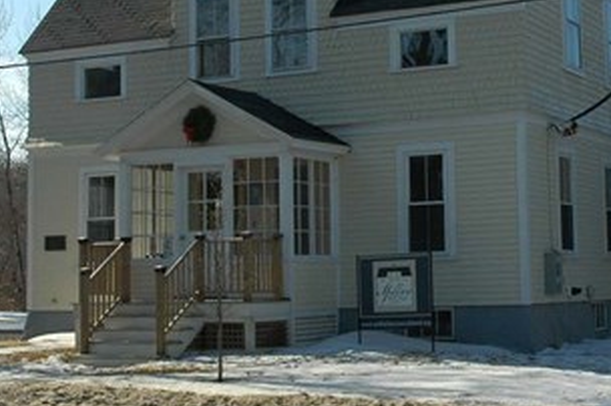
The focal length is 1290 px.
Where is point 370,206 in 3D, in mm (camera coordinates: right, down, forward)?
(1174, 55, 23259)

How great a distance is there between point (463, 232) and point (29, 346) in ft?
27.4

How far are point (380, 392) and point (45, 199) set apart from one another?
1293 cm

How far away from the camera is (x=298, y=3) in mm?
24395

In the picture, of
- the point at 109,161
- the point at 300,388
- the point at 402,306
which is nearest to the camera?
the point at 300,388

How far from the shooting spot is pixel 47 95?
27.1 metres

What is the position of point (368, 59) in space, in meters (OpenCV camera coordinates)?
(1.15, -2.61, 23.43)

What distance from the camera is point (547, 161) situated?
22721 millimetres

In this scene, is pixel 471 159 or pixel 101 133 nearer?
pixel 471 159

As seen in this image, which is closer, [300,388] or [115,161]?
[300,388]

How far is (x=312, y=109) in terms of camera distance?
24.1 metres

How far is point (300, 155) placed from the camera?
22357 millimetres

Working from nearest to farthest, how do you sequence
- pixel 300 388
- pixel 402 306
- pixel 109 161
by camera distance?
1. pixel 300 388
2. pixel 402 306
3. pixel 109 161

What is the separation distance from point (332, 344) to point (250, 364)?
8.37 feet

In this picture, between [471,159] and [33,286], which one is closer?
[471,159]

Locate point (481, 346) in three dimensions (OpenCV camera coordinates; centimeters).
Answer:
(298, 245, 2186)

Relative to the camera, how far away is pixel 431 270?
21.2 metres

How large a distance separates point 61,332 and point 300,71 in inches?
292

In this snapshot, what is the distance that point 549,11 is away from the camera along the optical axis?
23.2 m

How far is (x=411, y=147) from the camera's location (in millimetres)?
22849

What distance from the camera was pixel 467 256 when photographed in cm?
2228

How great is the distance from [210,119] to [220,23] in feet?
11.2

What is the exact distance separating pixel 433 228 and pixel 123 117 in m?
7.14
